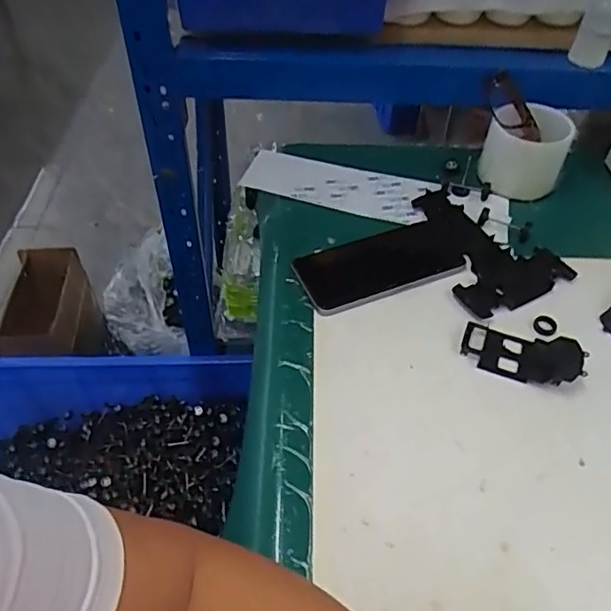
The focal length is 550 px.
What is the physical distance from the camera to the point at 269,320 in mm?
501

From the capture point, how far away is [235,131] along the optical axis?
3.357 feet

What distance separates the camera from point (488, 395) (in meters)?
0.462

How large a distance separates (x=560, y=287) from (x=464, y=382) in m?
0.153

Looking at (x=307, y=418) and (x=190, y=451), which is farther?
(x=190, y=451)

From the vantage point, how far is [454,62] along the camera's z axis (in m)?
0.660

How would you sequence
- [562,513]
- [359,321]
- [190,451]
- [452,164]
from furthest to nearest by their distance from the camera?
[190,451] → [452,164] → [359,321] → [562,513]

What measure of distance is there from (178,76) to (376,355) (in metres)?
0.394

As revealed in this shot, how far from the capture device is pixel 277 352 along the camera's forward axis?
479mm

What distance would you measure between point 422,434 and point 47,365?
31.96 inches

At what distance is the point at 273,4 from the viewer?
0.630 m

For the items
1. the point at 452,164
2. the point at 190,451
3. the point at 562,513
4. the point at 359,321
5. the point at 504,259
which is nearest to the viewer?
the point at 562,513

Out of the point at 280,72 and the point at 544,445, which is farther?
the point at 280,72

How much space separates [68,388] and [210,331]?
0.941ft

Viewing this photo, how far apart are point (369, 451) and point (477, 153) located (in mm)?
395

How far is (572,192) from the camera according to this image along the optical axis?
64.6 centimetres

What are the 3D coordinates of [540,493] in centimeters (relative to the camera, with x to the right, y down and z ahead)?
(17.0, 13.6, 40.2)

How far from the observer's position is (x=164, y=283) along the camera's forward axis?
1294 millimetres

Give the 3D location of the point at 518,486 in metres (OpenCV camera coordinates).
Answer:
(0.155, 0.132, 0.405)

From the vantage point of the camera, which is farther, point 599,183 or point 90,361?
point 90,361

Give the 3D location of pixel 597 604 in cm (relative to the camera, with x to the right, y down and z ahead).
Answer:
(18.6, 19.0, 35.3)

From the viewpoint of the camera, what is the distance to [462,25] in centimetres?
67.5

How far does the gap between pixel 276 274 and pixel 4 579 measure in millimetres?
372
